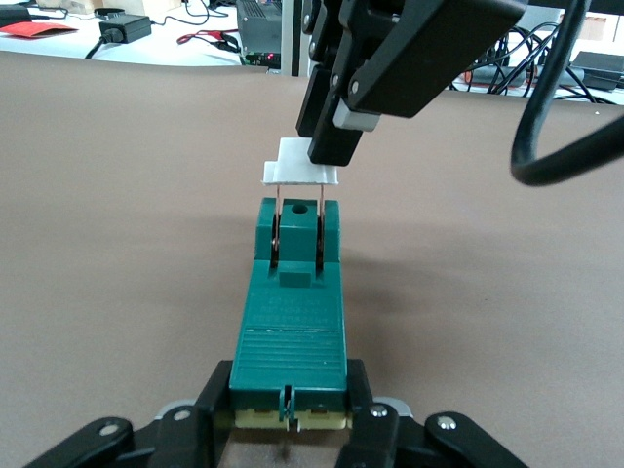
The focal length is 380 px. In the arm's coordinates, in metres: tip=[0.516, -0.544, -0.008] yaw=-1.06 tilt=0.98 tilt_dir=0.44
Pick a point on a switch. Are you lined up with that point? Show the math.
Switch: pixel (292, 322)
Where the gripper would land if lowered straight down: (291, 381)
Offset right in the image ≈ 0.000 m
Offset up in the image ≈ 0.009 m
Image right, in the arm's axes = (cos(yaw), sin(yaw)) = (cos(-1.06), sin(-1.06)) = (0.489, -0.872)
Image up, in the arm's axes = (-sin(yaw), cos(yaw)) = (0.872, 0.489)
Move = offset right · image right + offset up · image up = 0.000 · (0.489, -0.872) + 0.009 · (0.872, 0.489) = (0.008, 0.004) m
Goal = tip + move = (0.516, -0.544) + (0.008, 0.004) = (0.524, -0.540) m
Length of the move = √(0.008² + 0.004²) = 0.009 m
Lined up (within 0.02 m)? 0.009 < 0.02, so yes
